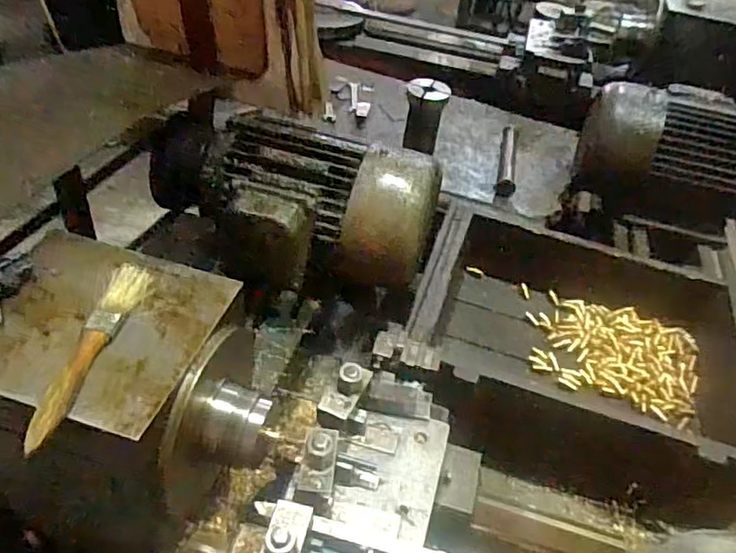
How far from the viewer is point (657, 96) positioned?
88.4 centimetres

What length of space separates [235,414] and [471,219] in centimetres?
51.6

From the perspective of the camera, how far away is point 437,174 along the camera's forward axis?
2.416 feet

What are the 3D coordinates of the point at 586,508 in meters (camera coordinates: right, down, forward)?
(0.255, 0.270, 0.708)

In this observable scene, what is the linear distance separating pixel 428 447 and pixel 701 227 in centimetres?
65.2

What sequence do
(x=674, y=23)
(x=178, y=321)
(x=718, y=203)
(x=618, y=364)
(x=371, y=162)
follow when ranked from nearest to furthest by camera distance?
(x=178, y=321) < (x=371, y=162) < (x=618, y=364) < (x=718, y=203) < (x=674, y=23)

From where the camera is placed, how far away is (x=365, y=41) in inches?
51.48

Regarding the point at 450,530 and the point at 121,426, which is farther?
the point at 450,530

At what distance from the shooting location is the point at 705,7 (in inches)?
43.38

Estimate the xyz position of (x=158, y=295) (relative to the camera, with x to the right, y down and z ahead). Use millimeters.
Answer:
(-161, 14, 467)

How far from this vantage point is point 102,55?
775 millimetres

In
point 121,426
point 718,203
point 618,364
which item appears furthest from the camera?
point 718,203

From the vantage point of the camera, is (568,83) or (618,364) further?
(568,83)

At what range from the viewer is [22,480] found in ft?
1.816

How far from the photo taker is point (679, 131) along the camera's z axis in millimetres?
877

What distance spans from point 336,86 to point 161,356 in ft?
2.781

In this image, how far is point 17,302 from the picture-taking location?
0.448 m

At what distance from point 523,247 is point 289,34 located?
0.439 meters

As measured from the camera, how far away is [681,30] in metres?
1.122

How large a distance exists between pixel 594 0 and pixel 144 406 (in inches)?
108.16

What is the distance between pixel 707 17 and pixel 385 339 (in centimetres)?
92.7

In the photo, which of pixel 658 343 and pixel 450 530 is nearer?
pixel 450 530

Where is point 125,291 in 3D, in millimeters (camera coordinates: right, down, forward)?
(-182, 11, 457)
